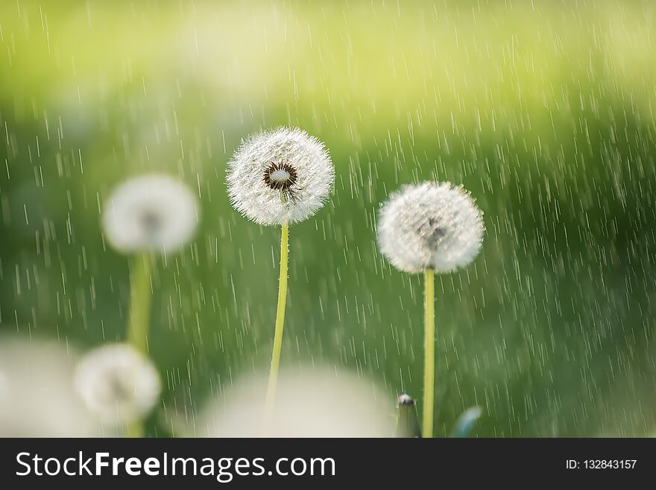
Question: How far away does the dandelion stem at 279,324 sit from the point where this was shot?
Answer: 39.6 cm

